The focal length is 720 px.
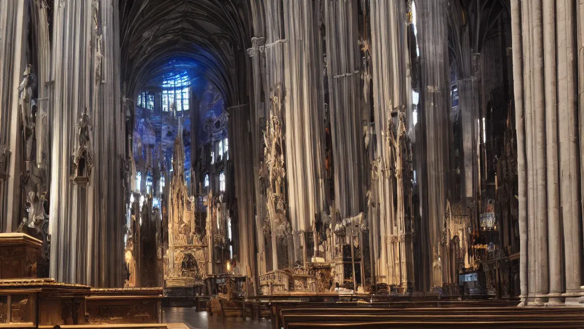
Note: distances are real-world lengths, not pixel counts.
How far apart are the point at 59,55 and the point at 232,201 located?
28.9 m

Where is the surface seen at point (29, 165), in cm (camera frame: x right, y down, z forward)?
(-436, 2, 1193)

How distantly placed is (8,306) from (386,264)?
1568cm

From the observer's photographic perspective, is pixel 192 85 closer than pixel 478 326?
No

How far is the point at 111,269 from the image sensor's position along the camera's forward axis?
24.6m

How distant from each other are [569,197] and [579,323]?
3.86 m

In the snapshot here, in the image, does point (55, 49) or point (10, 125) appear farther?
point (55, 49)

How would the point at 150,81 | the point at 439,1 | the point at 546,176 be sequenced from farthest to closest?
the point at 150,81, the point at 439,1, the point at 546,176

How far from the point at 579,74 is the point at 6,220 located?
27.0ft

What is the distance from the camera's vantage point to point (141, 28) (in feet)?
147

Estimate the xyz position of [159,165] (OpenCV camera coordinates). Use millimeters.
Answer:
(-10214, 110, 55250)

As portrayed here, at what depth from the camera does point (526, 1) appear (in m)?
10.2

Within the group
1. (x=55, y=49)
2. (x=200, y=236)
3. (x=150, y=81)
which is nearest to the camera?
(x=55, y=49)

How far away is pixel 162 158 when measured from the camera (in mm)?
55406

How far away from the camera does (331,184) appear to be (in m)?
30.3

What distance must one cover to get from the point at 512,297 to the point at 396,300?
111 inches

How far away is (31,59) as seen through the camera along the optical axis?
23359 millimetres

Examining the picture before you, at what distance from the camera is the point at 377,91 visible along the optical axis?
75.8 feet

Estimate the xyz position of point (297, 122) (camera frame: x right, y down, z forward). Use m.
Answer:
(0.21, -1.49, 25.55)

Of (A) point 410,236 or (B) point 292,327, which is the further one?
(A) point 410,236

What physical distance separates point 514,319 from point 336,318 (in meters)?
1.43

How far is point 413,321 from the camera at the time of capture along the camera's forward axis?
17.3 ft

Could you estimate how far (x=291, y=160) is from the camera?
2553 centimetres
